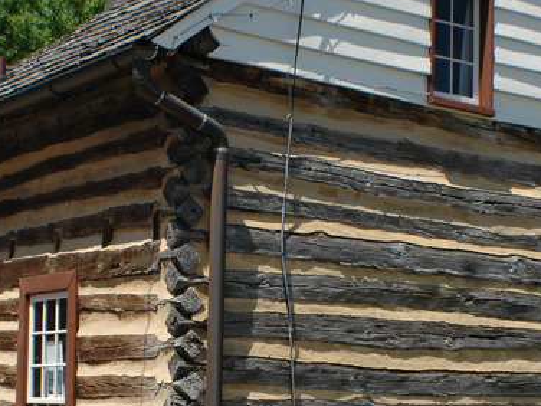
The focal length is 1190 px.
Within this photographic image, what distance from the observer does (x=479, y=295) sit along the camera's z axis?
988cm

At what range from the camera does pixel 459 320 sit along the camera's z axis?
9.73 m

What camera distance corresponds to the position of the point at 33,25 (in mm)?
22656

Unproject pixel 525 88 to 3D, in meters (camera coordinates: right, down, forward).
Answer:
(2.23, -1.00, 10.50)

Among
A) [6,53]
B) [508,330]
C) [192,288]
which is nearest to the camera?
[192,288]

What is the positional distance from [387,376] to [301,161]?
5.90 ft

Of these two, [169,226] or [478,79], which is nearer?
[169,226]

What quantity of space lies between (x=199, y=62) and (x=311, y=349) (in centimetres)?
225

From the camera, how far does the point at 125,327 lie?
28.2 ft

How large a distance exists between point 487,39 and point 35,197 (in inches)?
162

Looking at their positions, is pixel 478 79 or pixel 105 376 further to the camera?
pixel 478 79

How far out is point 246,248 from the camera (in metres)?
8.55

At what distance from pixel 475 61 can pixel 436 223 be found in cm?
162

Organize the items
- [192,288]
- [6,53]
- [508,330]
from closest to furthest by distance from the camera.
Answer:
[192,288] < [508,330] < [6,53]

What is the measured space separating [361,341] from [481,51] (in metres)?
2.96

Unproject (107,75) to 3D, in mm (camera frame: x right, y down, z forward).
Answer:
(-1176, -915, 8574)

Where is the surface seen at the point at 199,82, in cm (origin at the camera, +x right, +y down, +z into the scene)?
(-51, -86, 852)

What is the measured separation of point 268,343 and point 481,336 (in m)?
2.16

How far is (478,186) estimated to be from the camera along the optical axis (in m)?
10.1

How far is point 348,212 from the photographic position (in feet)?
30.2

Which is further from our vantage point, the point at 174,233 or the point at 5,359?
the point at 5,359

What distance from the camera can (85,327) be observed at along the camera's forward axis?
902 cm

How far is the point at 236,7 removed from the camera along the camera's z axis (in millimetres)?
8773
